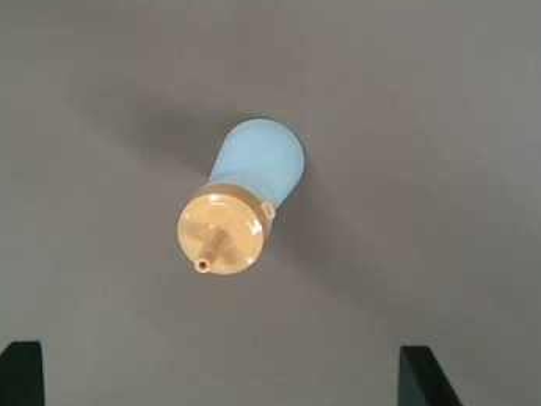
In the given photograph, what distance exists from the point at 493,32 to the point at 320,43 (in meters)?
0.13

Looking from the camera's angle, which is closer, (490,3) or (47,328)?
(490,3)

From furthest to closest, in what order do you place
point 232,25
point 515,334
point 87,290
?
point 87,290, point 515,334, point 232,25

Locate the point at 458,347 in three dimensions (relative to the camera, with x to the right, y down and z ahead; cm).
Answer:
(16.6, 12.6, 55.1)

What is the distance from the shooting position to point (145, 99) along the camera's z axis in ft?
1.67

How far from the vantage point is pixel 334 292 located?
21.66 inches

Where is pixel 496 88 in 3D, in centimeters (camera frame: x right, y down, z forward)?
(17.5, -8.9, 46.5)

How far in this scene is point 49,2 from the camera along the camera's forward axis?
0.49 meters

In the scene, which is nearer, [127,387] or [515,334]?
[515,334]

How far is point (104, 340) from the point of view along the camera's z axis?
60.8 centimetres

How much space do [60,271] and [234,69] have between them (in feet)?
0.86

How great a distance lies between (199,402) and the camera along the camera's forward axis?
0.62m

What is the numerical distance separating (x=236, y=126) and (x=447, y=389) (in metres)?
0.39

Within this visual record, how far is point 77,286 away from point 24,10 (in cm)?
26.0

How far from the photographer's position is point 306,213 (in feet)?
1.73

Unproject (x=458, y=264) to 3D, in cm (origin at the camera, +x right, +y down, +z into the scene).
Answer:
(15.9, 5.1, 52.2)

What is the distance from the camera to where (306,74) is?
48.2 cm

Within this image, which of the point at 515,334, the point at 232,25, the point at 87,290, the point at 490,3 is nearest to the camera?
the point at 490,3

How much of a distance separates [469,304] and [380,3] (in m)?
0.27

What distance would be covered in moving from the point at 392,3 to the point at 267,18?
98 millimetres

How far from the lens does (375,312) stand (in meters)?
0.55

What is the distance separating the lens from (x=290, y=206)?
1.726 ft

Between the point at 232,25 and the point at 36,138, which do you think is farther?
the point at 36,138
